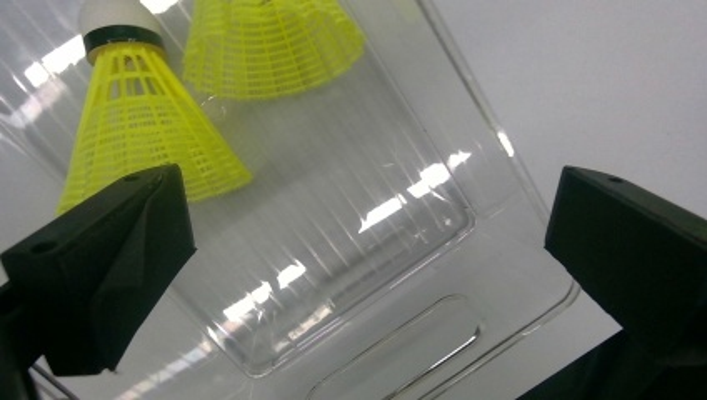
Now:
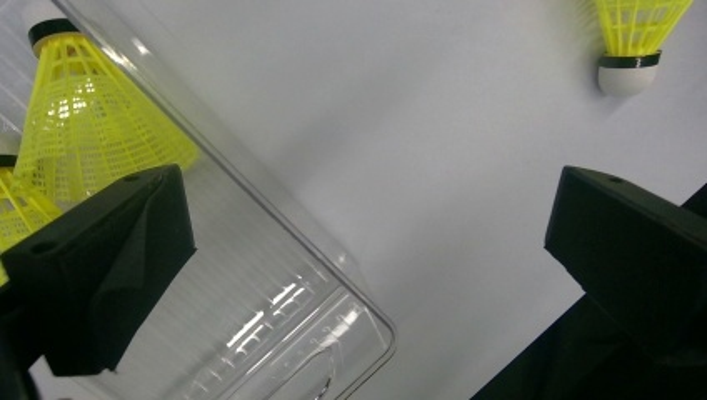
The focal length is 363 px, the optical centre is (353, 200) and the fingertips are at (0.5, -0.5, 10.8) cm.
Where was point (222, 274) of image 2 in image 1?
[353, 177]
